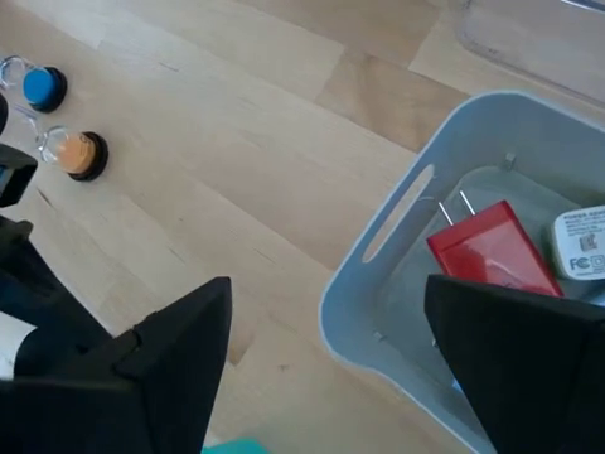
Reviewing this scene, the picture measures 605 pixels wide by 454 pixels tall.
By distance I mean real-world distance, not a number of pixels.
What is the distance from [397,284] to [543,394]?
0.613 feet

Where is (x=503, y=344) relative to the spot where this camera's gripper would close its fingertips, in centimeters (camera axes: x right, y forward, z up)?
(2.9, -3.3, -0.4)

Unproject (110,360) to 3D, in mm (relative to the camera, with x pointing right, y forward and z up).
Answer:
(-29, 62, -20)

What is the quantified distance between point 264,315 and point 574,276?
183mm

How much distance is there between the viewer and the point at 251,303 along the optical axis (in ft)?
0.945

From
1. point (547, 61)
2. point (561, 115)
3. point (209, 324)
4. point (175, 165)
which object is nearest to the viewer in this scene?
point (209, 324)

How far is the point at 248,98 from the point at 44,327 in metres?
0.207

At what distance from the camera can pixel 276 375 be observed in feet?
0.897

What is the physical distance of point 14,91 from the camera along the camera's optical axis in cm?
42.3

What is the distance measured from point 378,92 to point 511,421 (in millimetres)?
240

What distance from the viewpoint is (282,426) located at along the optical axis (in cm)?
26.6

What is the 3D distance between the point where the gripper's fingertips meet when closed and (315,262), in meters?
0.166

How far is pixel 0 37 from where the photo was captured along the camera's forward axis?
0.448 m

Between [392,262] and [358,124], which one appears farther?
[358,124]

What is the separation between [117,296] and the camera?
1.090 ft

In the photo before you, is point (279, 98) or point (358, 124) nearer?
point (358, 124)

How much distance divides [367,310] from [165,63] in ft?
0.891

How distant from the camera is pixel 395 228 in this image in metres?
0.210

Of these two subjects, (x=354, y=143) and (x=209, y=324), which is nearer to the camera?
(x=209, y=324)

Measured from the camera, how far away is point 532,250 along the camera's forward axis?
204 millimetres

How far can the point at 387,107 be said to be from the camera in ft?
0.901

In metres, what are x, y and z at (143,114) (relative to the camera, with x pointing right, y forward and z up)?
(-0.139, 0.353, 0.099)

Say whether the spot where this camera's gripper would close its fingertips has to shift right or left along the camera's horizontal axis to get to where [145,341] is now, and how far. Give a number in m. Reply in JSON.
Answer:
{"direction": "left", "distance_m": 0.035}

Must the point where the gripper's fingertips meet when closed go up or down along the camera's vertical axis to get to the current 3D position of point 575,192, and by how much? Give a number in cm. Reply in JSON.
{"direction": "up", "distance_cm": 3.6}

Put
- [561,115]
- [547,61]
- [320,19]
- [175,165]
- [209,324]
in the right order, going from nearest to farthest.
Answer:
[209,324], [561,115], [547,61], [320,19], [175,165]

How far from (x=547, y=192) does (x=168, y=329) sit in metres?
0.229

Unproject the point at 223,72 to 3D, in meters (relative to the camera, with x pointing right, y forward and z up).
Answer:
(-0.064, 0.329, 0.125)
